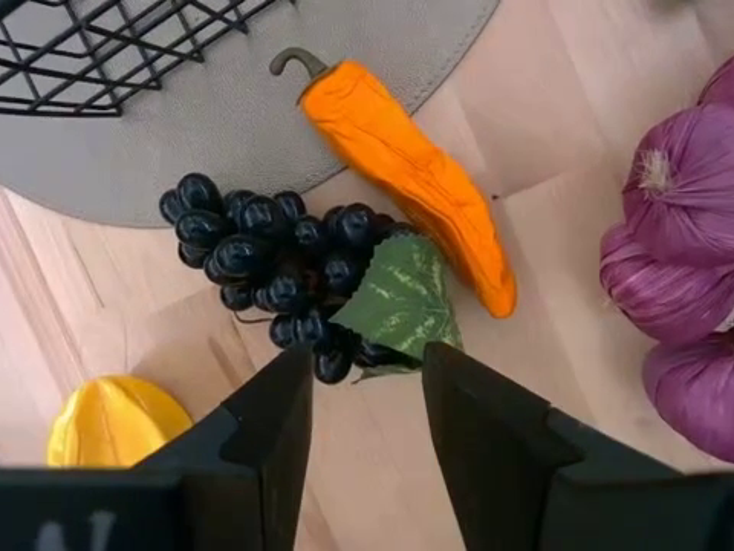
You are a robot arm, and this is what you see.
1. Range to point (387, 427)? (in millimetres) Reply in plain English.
The estimated depth of point (387, 427) from the camera is 246 millimetres.
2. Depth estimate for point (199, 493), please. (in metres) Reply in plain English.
The camera is separated from point (199, 493) by 0.036 metres.
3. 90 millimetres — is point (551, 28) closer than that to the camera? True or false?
false
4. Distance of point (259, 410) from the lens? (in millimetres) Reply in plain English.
Point (259, 410) appears at a camera distance of 70 millimetres.
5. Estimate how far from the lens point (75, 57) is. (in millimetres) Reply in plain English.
Point (75, 57) lies at roughly 234 millimetres from the camera.
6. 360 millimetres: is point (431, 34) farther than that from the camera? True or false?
false
